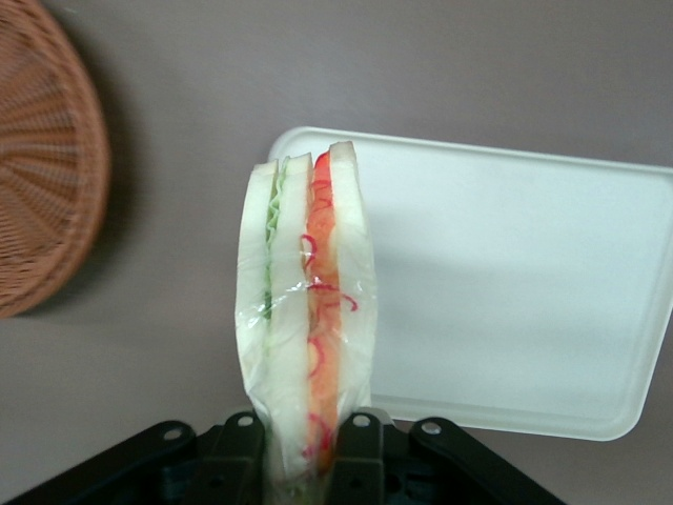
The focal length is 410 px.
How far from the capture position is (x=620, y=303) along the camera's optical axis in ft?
1.243

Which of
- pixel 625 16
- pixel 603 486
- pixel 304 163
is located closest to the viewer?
pixel 304 163

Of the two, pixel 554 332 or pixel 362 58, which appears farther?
pixel 554 332

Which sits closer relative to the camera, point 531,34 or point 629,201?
point 531,34

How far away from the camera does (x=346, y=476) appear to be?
88 mm

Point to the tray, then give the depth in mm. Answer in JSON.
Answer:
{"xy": [526, 294], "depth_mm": 379}

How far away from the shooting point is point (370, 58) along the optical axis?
1.127 ft

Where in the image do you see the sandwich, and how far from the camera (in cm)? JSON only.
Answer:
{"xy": [307, 316], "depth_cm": 13.5}

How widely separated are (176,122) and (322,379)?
0.313 metres

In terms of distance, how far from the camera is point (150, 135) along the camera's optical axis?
360 mm

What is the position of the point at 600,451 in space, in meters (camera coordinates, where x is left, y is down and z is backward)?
(-0.266, 0.197, -0.413)

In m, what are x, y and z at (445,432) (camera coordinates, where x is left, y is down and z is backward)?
(-0.028, 0.046, -0.108)

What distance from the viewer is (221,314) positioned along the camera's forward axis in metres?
0.394

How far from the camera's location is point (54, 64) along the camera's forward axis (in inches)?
11.69

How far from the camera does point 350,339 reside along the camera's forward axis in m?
0.133

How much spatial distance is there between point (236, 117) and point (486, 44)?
22.1 cm

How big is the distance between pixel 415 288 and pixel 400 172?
0.354ft

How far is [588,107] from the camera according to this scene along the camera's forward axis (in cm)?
34.6

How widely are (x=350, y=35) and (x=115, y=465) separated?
34.5 cm
